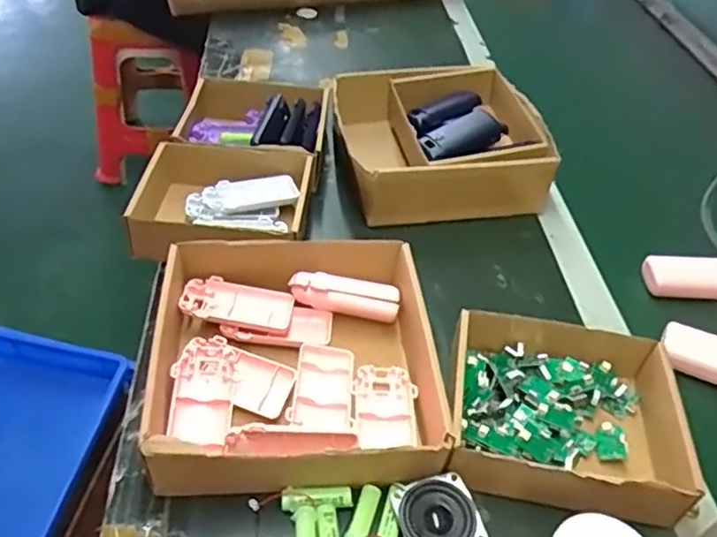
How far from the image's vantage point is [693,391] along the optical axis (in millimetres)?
589

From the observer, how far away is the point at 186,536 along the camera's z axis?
1.398ft

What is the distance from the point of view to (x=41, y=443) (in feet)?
2.966

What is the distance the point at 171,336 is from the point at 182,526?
0.459 feet

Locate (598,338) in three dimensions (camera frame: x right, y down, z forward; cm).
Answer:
(19.9, 5.9, 53.8)

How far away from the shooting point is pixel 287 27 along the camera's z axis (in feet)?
3.152

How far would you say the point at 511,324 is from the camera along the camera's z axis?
0.529 m

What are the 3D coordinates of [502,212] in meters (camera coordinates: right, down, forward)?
(0.154, -0.060, 0.688)

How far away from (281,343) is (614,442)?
273 millimetres

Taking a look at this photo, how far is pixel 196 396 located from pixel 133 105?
1567 mm

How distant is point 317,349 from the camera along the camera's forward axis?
530 mm

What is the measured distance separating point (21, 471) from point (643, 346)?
0.822 m

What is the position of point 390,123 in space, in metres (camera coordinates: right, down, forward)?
(0.040, -0.185, 0.806)

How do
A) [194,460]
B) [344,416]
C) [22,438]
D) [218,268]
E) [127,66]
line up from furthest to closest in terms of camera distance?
[127,66] → [22,438] → [218,268] → [344,416] → [194,460]

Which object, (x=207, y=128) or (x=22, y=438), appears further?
(x=22, y=438)

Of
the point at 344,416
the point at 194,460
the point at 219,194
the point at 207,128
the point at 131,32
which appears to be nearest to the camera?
the point at 194,460

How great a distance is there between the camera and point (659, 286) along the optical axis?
0.634 metres

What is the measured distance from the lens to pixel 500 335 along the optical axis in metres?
0.532

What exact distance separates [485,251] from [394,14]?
1.803 ft

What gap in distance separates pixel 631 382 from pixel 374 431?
0.223 meters

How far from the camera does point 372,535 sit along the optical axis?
0.427m

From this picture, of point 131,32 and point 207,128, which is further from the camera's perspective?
point 131,32

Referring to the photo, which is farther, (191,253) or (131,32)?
(131,32)
